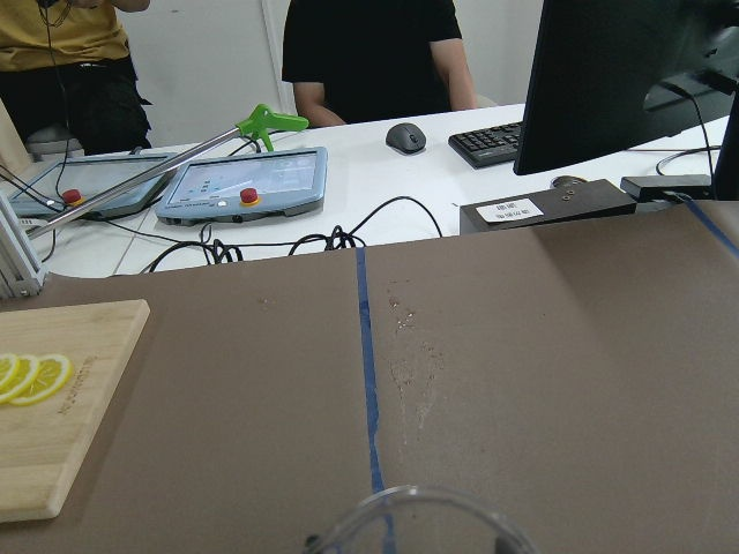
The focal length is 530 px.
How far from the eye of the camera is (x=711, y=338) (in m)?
0.473

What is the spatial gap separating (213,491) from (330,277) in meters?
0.267

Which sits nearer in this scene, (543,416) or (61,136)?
(543,416)

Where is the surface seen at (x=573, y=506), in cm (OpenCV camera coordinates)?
(13.8, 15.7, 36.3)

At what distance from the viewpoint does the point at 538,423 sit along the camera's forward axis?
0.420 meters

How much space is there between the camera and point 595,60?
60.5 cm

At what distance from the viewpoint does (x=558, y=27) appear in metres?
0.559

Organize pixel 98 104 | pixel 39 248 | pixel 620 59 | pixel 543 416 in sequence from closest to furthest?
pixel 543 416
pixel 620 59
pixel 39 248
pixel 98 104

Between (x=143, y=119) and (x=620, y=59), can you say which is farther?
(x=143, y=119)

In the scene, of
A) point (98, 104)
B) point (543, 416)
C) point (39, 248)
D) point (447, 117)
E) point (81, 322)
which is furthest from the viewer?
point (98, 104)

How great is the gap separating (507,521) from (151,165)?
99.3 centimetres

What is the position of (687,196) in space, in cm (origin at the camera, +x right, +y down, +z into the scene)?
(47.5, -11.8, 79.9)

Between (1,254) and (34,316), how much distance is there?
0.083 metres

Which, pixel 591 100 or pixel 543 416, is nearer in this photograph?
pixel 543 416

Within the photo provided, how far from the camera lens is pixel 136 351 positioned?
20.87 inches

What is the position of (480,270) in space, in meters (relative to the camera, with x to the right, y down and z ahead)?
(0.120, -0.005, 0.585)

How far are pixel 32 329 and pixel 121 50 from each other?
1.306 meters

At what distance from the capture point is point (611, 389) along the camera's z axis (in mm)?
439

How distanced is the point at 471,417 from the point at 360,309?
170 mm

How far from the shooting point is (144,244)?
903mm

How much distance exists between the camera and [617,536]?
344 millimetres

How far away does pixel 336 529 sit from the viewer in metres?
0.357

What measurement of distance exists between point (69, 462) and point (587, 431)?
0.399 m
